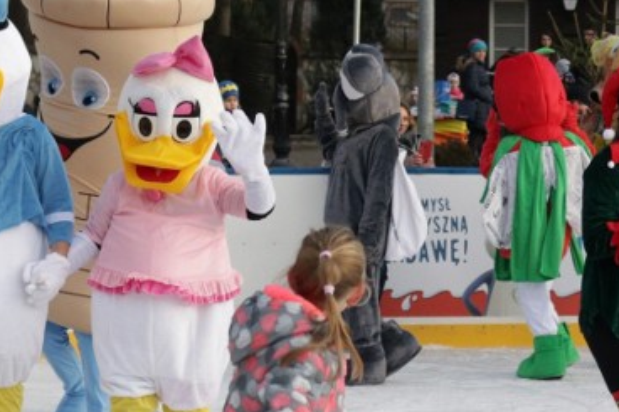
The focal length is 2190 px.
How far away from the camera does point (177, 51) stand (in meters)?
7.45

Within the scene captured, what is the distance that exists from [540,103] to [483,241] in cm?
186

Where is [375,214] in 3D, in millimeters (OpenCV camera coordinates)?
(341, 43, 11238)

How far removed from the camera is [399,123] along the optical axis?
1142 centimetres

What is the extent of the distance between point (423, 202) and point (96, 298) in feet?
18.6

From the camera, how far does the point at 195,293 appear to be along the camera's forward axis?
7492 millimetres

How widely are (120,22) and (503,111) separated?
3.30m

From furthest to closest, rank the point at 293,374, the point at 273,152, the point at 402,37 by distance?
the point at 402,37, the point at 273,152, the point at 293,374

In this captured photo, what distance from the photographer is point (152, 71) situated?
7.42m

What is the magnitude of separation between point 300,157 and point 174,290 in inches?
866

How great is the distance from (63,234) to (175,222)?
0.41 meters

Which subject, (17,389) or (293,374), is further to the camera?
(17,389)

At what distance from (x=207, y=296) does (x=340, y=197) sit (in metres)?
3.93

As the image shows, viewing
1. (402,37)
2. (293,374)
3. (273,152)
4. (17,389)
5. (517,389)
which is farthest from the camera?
(402,37)

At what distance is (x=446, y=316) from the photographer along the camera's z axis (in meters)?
13.1

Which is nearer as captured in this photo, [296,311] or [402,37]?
[296,311]

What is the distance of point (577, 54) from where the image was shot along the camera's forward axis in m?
24.2

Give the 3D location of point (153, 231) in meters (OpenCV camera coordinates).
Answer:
(-0.53, 0.09, 7.54)

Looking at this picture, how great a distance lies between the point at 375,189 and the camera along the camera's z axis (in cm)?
1125

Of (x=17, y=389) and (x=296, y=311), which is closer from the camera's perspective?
(x=296, y=311)

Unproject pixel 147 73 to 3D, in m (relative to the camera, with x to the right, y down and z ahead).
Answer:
(-0.55, -0.45, 7.43)

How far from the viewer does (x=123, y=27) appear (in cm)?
888

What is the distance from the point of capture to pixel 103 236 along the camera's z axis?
7.70 metres
